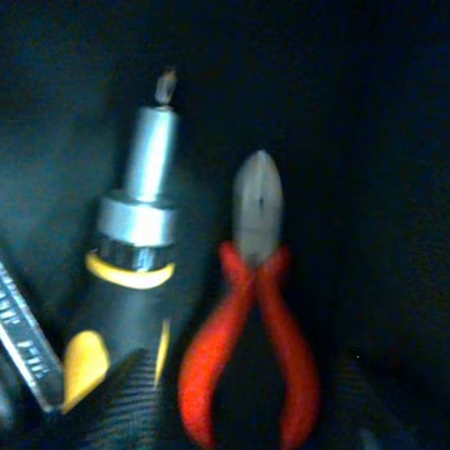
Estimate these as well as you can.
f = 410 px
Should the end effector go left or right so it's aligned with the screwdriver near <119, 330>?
left
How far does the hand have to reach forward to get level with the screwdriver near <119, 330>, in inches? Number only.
0.8
